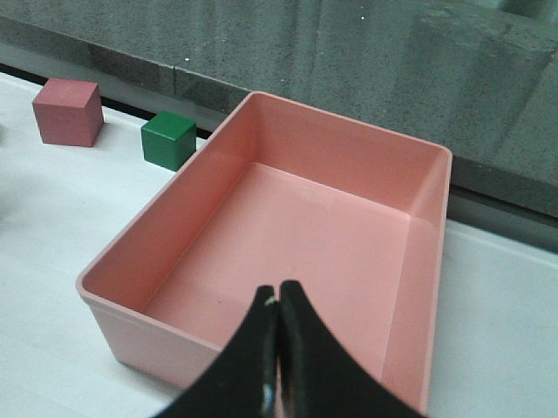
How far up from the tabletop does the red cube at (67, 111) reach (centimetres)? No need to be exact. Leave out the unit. 6
